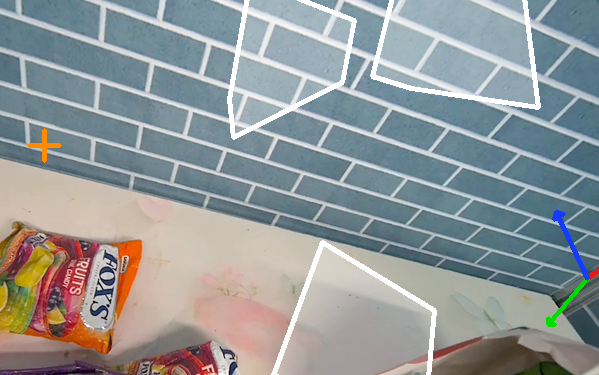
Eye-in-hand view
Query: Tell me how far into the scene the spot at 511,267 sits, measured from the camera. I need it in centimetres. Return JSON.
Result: {"answer_cm": 80.9}
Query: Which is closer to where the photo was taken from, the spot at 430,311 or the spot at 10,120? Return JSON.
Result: {"answer": "spot at 10,120"}
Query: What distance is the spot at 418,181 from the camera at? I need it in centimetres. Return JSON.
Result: {"answer_cm": 63.2}
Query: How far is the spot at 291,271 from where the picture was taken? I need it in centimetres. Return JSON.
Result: {"answer_cm": 54.0}
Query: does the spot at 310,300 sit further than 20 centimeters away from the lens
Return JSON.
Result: {"answer": true}
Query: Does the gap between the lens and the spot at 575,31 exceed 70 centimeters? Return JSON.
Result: {"answer": false}
